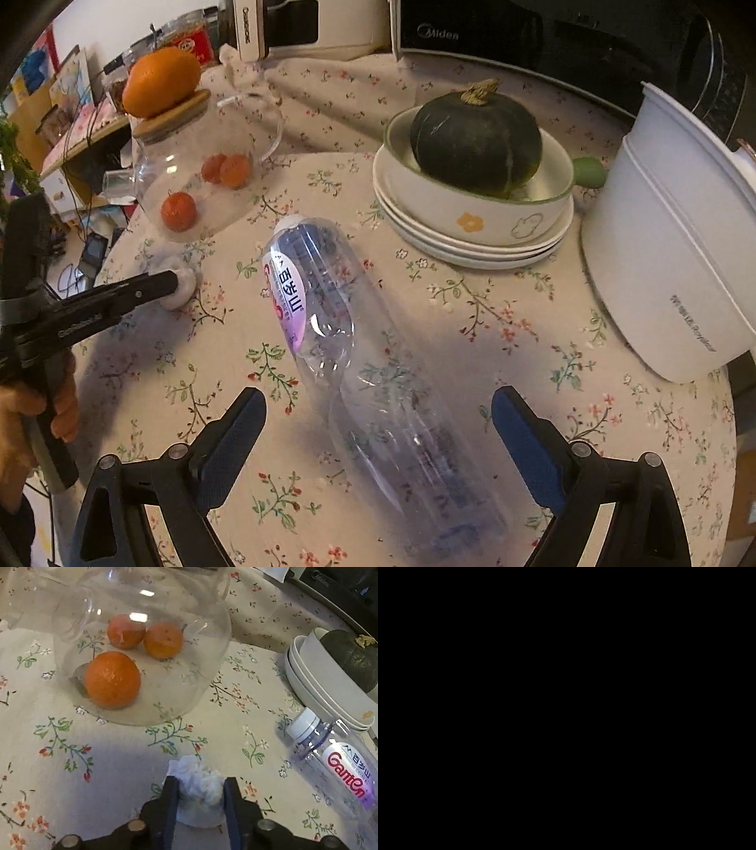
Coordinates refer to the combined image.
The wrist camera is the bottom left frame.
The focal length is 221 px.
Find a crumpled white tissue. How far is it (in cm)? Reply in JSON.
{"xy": [201, 781], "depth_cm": 11.2}
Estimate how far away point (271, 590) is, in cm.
26.5
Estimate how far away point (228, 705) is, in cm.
19.4
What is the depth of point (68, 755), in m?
0.112
